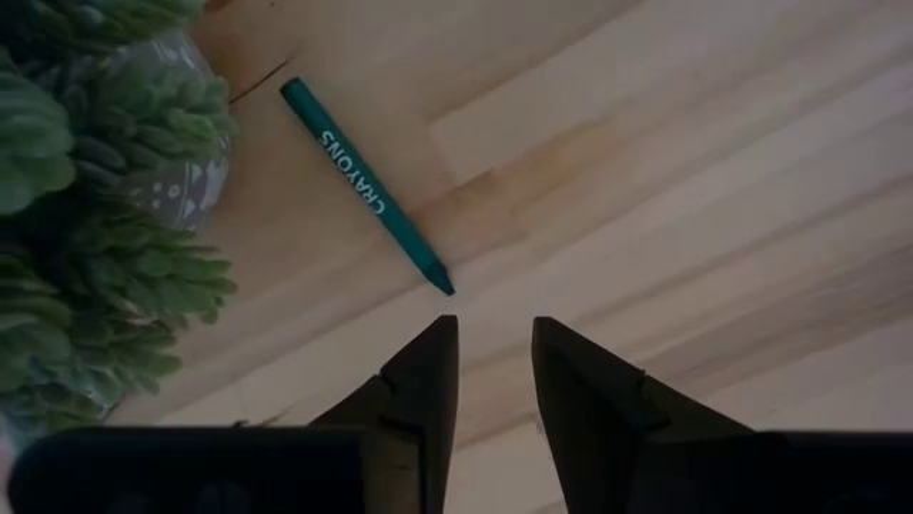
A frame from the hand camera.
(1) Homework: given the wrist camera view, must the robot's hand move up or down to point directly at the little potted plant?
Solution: up
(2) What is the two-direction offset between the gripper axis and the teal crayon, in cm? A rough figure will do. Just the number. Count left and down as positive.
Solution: [4, -3]
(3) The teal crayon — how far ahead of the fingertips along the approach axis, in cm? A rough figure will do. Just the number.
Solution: 6
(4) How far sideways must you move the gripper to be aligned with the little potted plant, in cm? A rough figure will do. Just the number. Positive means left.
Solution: 7
